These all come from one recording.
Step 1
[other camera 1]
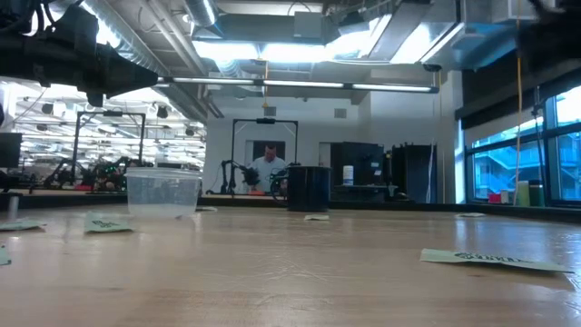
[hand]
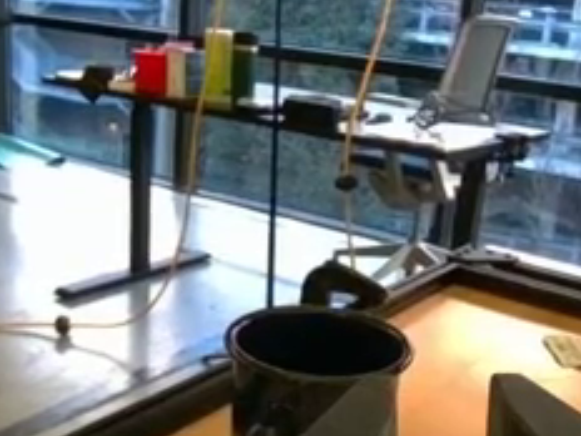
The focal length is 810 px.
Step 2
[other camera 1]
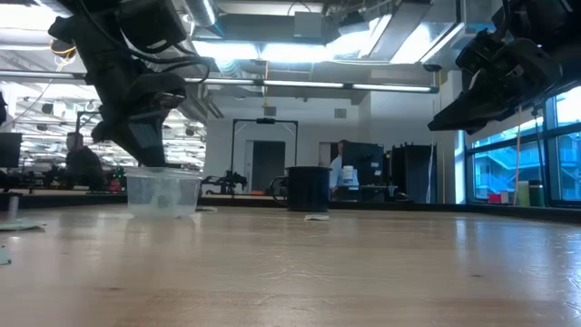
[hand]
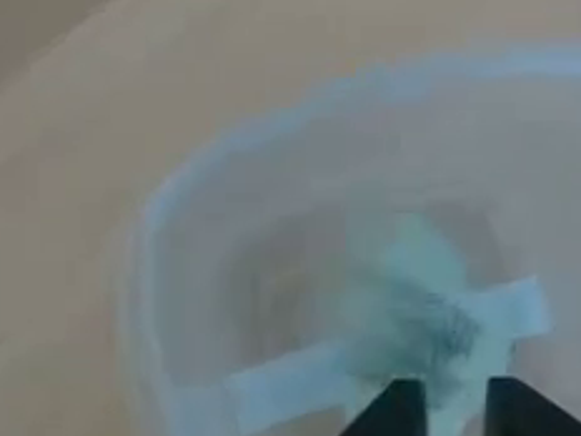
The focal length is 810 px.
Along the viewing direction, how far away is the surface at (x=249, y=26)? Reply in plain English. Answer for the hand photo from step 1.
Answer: From the look of it, the surface at (x=249, y=26) is 368 cm from the camera.
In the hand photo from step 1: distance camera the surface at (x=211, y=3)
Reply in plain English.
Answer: The surface at (x=211, y=3) lies at roughly 374 cm from the camera.
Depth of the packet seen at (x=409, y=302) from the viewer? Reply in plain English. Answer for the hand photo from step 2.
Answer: From the look of it, the packet seen at (x=409, y=302) is 16 cm from the camera.
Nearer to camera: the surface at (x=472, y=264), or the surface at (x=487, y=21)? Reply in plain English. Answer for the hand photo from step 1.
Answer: Comparing how far the surface at (x=472, y=264) and the surface at (x=487, y=21) are from the camera, the nearer is the surface at (x=472, y=264).
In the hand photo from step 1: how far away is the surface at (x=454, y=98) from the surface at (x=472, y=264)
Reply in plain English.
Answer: The segment joining the surface at (x=472, y=264) and the surface at (x=454, y=98) has a length of 207 cm.
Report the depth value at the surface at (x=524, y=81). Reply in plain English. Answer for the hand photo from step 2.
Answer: From where the picture was taken, the surface at (x=524, y=81) is about 17 cm away.
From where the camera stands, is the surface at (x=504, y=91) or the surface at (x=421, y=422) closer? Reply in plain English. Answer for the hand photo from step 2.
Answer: In the depth comparison of the surface at (x=504, y=91) and the surface at (x=421, y=422), the closer one is the surface at (x=421, y=422).
